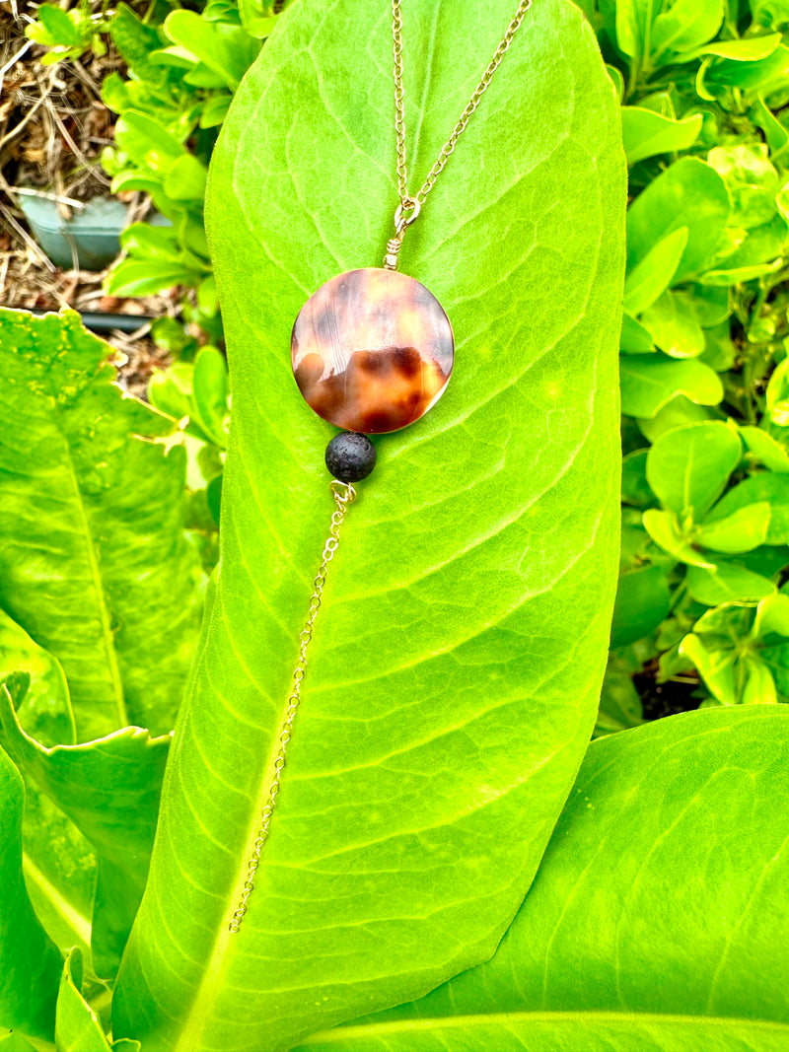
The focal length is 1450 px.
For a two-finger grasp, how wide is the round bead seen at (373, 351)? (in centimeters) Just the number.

2.5

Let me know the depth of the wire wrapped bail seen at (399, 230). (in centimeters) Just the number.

22.0

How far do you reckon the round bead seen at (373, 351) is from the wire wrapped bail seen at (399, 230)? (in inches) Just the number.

0.8

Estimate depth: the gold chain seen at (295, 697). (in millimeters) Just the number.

233

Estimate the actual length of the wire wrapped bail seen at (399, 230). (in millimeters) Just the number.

12

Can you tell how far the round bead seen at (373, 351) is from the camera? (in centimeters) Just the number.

22.7

